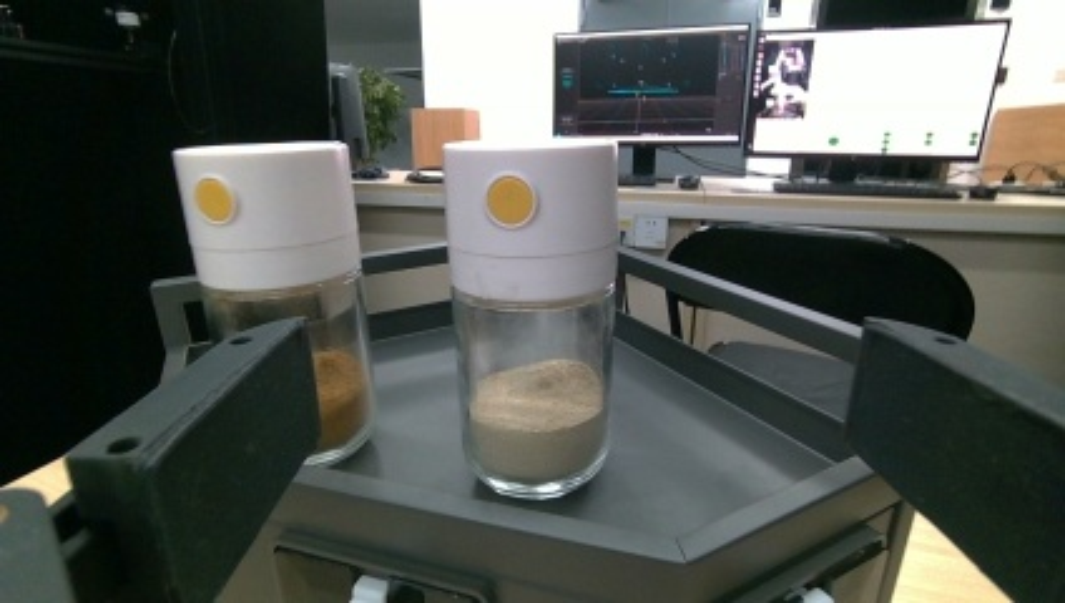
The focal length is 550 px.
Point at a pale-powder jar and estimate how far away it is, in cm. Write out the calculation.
Position in the image: (533, 315)
Endpoints: (455, 320), (614, 320)
Span in pixels = 614 − 455 = 159 px
Actual span ≈ 6.0 cm
Depth = focal length × actual span ÷ span in pixels = 550 × 6.0 ÷ 159 = 20.8 cm
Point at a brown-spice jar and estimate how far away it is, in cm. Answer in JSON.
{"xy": [280, 295], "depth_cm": 20.7}
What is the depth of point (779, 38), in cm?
155.3
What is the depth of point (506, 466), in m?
0.21
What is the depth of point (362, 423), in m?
0.25
